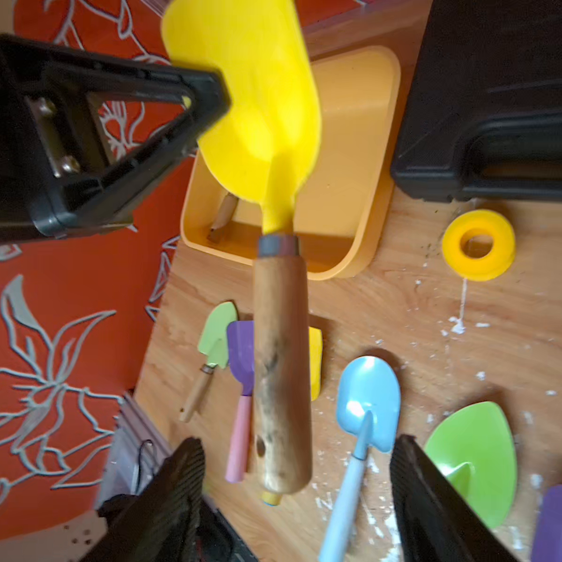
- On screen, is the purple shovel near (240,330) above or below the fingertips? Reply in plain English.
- The purple shovel near (240,330) appears above the fingertips in the picture.
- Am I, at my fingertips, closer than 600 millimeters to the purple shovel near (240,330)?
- Yes.
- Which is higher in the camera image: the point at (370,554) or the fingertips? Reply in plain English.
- The fingertips are higher in the camera image.
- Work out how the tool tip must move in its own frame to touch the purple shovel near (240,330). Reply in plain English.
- The fingertips will meet the purple shovel near (240,330) after a gripper-frame move of 90 millimeters left, 195 millimeters down and 326 millimeters forward.
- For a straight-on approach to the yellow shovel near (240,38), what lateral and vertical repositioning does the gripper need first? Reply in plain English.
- Needs 27 millimeters left and 113 millimeters up to point at the yellow shovel near (240,38).
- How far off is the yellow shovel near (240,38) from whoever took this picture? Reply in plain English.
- The camera is 139 millimeters from the yellow shovel near (240,38).
